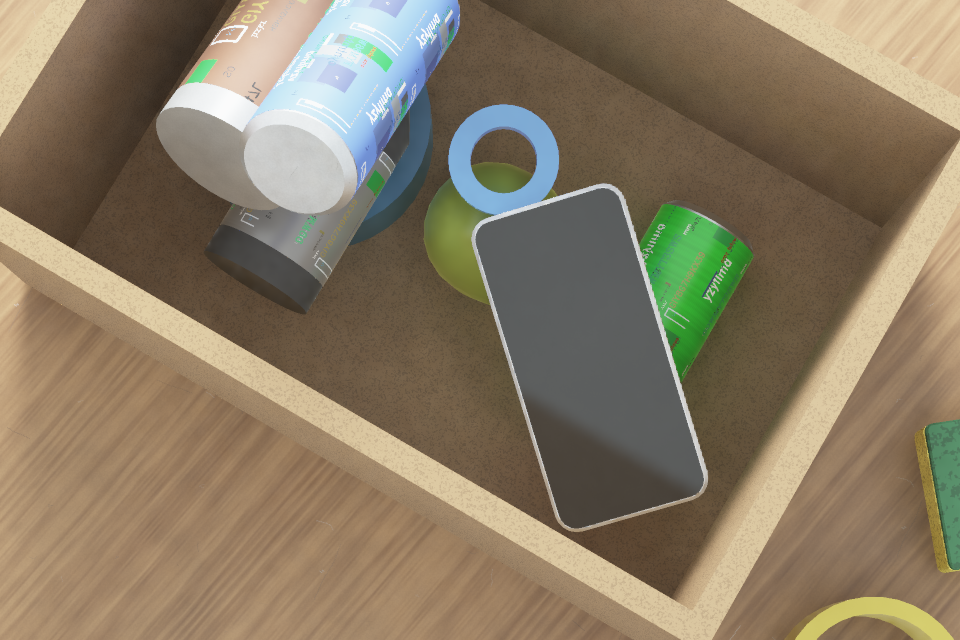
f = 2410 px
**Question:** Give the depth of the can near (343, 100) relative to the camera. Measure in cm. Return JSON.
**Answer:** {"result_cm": 99.4}

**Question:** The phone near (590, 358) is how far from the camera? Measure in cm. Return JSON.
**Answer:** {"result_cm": 114.4}

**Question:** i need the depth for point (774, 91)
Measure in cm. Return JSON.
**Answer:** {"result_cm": 112.4}

